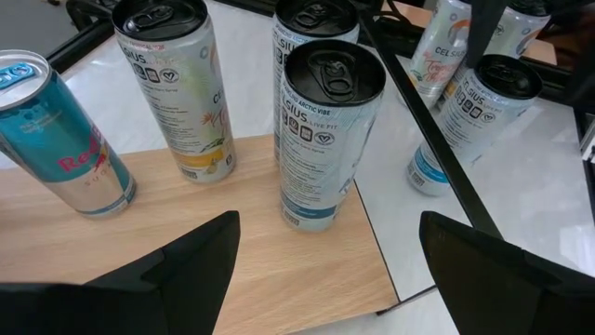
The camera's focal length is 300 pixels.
(1) Figure out the three-component gripper-frame offset to the black-topped silver can at (336, 75). Answer in a sentence.
Solution: It needs 0.008m right, 0.048m up and 0.069m forward.
(2) left/right + up/down from the gripper axis to the blue Red Bull can at (52, 140)
Answer in a sentence.
Solution: Slide 0.165m left and 0.010m up.
(3) how far in front of the tool tip is the blue Red Bull can at (52, 140), along the approach
Tell me briefly.
Solution: 0.084m in the pointing direction.
